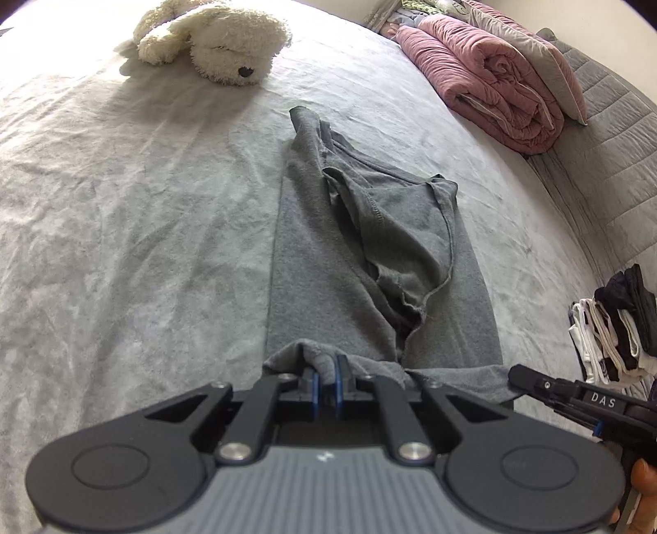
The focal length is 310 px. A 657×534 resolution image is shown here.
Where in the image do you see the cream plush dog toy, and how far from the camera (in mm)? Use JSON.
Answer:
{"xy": [214, 45], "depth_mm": 279}

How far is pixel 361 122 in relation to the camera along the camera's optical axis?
0.41 metres

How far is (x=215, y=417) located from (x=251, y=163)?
248mm

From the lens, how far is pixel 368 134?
1.317 ft

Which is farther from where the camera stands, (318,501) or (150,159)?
(150,159)

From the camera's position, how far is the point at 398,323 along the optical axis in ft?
0.77

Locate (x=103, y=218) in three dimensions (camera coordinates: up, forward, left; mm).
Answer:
(52, 177, 161)

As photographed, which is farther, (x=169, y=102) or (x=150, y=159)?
(x=169, y=102)

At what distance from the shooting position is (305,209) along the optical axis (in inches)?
10.06

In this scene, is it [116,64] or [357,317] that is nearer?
[357,317]

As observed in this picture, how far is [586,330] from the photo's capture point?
1.350 feet

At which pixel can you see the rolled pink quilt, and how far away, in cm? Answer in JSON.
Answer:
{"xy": [493, 82], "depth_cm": 69.2}

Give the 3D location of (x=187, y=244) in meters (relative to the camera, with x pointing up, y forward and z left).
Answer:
(0.032, 0.202, 0.097)

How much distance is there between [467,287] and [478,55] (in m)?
0.83

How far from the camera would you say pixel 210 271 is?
202 mm

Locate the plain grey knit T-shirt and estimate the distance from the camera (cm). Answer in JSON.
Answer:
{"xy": [370, 255], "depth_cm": 25.1}

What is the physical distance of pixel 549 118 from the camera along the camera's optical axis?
0.73m

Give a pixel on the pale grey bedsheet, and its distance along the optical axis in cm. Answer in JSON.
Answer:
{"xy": [123, 206], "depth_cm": 18.9}

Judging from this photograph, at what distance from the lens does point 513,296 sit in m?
0.38

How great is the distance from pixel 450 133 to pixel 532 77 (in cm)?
53.5

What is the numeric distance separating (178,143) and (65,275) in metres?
0.16
